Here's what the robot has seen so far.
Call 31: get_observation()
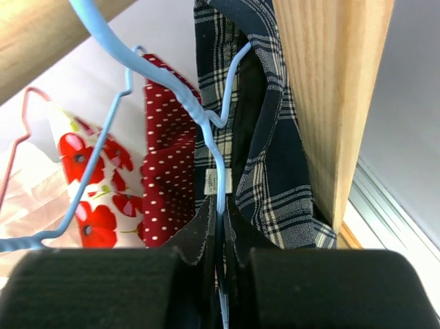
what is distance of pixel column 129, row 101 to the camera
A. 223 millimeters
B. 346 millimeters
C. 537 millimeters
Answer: C
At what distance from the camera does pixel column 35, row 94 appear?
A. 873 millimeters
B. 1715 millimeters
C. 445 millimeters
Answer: C
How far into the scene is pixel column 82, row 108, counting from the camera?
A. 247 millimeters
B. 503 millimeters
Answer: B
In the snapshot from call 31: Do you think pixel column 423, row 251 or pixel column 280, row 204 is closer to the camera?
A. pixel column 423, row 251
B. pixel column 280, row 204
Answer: B
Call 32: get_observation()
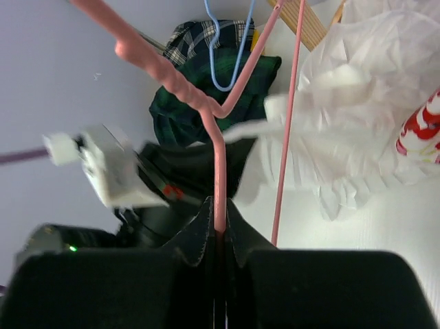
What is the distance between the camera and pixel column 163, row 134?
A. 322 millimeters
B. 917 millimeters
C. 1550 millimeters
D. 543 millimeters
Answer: B
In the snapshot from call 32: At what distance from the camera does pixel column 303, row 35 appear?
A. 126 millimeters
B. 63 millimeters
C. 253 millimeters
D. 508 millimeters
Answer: D
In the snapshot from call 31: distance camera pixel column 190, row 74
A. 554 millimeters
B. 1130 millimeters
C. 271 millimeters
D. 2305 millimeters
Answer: A
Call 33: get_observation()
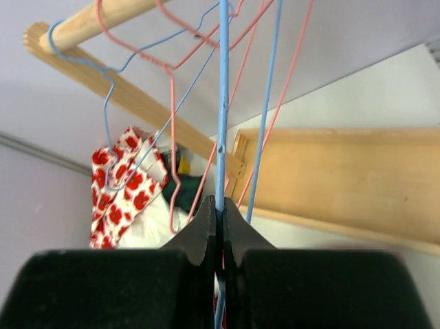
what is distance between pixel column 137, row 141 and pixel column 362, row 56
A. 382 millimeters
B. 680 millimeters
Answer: B
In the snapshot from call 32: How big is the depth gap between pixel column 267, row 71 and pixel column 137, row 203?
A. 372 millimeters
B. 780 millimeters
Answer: A
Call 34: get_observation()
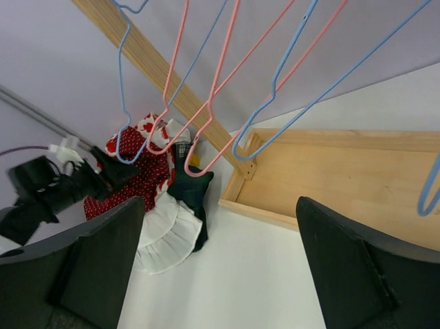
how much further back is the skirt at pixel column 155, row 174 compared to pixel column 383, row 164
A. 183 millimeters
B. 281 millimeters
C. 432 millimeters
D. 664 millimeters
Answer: A
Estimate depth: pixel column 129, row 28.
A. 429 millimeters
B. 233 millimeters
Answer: A
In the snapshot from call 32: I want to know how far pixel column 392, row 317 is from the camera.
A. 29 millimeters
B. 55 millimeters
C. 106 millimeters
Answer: A
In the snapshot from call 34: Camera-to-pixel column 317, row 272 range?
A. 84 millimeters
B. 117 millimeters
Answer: B
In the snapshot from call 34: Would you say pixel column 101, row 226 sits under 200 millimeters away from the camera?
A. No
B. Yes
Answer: B
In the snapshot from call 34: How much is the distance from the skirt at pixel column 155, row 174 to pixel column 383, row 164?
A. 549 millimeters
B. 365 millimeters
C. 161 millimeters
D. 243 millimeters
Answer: A
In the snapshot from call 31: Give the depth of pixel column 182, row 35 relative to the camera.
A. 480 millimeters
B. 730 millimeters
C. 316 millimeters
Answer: A
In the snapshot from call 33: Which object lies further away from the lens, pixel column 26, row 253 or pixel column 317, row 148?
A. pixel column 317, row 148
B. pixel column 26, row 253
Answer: B
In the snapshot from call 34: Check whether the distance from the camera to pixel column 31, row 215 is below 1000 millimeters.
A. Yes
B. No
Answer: A
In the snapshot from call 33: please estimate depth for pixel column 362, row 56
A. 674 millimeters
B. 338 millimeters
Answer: A
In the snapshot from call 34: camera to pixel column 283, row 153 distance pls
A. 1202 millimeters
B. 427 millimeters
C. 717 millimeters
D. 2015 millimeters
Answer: C
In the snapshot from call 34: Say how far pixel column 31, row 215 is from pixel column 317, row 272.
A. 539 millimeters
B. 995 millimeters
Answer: A
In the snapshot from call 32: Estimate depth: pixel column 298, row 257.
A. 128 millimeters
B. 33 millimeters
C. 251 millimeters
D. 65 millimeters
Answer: B
